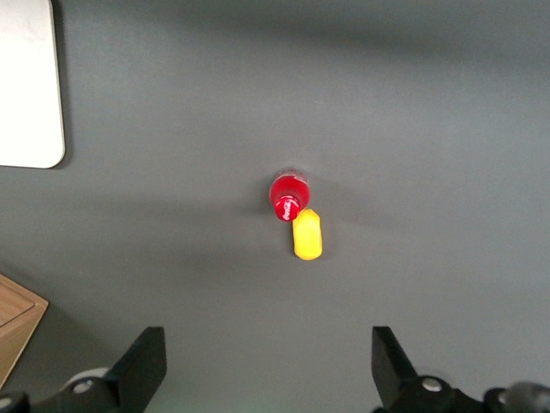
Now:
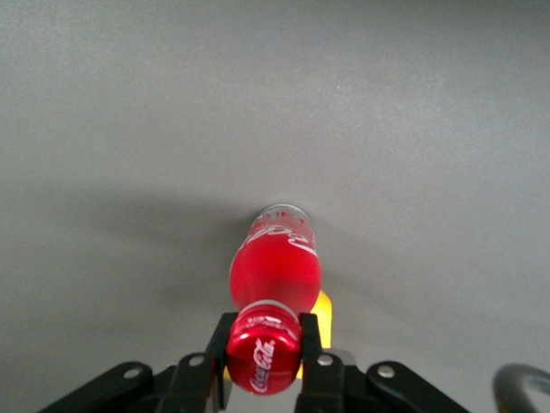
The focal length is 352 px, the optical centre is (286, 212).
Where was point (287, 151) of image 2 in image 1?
[290, 140]
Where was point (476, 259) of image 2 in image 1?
[398, 192]
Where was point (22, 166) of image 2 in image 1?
[153, 158]
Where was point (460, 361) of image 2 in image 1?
[395, 251]
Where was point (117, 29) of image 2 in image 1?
[199, 84]
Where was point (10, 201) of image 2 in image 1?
[147, 177]
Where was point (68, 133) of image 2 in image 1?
[176, 139]
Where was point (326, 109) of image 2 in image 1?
[309, 117]
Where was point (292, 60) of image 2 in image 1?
[290, 93]
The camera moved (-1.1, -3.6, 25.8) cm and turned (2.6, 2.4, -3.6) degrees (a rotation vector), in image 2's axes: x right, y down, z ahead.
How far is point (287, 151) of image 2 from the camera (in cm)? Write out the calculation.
In image 1: (290, 140)
Lens distortion: small
Without the rotation = (290, 140) rotated by (-2.6, -2.4, 3.6) degrees = (279, 156)
Parallax in x = 279 − 287 = -8 px, too small to triangulate
Estimated depth ≈ 28.3 cm
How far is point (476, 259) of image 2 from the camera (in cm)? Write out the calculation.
In image 1: (398, 192)
Lens distortion: small
Without the rotation = (398, 192) rotated by (-2.6, -2.4, 3.6) degrees = (382, 215)
Parallax in x = 382 − 476 = -94 px
Pixels from centre = 382 − 286 = 96 px
Depth = (focal length × move right − pixels from centre × move ahead) / parallax = (352 × (-1.1) − 96 × 25.8) / (-94) = (-387.2 − 2476.8) / (-94) = -2864 / (-94) = 30.5 cm
